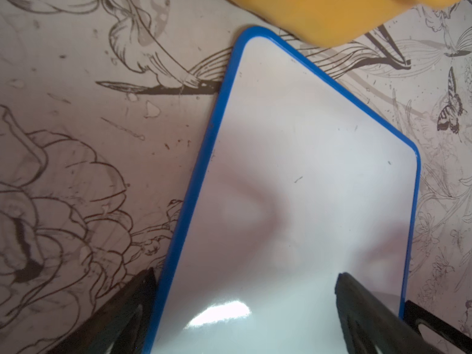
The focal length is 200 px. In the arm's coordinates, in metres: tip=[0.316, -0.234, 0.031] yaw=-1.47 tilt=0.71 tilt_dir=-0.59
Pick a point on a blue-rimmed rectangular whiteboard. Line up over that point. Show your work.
Blue-rimmed rectangular whiteboard: at (300, 204)
Going straight down, the gripper lands at: (229, 267)
Error right in the picture ~ 0.050 m
Error up in the picture ~ 0.030 m
Picture right, in the arm's axes = (cos(yaw), sin(yaw)) = (cos(-1.47), sin(-1.47)) = (0.101, -0.995)
Picture up, in the arm's axes = (-sin(yaw), cos(yaw)) = (0.995, 0.101)
Move = error right * picture right + error up * picture up = 0.050 * (0.101, -0.995) + 0.030 * (0.995, 0.101) = (0.035, -0.047) m
Goal = tip + move = (0.316, -0.234) + (0.035, -0.047) = (0.351, -0.281) m
Distance to move = sqrt(0.035**2 + (-0.047)**2) = 0.059 m
Lined up before moving (within 0.02 m)? 0.059 >= 0.02, so no
